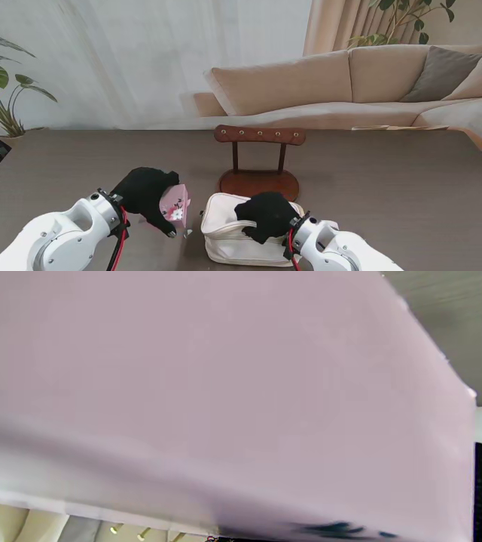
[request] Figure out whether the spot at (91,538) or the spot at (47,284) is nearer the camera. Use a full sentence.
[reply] Looking at the spot at (47,284) and the spot at (91,538), the camera sits closer to the spot at (47,284).
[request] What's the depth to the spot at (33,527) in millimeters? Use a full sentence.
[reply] The distance between the lens and the spot at (33,527) is 786 millimetres.
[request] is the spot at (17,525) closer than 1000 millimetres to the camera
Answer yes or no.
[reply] yes
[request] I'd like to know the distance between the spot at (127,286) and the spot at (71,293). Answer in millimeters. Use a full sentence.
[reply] The real-world distance between the spot at (127,286) and the spot at (71,293) is approximately 7 millimetres.
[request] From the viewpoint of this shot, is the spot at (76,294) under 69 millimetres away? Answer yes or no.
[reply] yes
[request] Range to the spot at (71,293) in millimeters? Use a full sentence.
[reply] The spot at (71,293) appears at a camera distance of 47 millimetres.
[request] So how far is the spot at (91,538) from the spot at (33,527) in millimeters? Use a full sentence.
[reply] Taking depth into account, the spot at (91,538) and the spot at (33,527) are 201 millimetres apart.
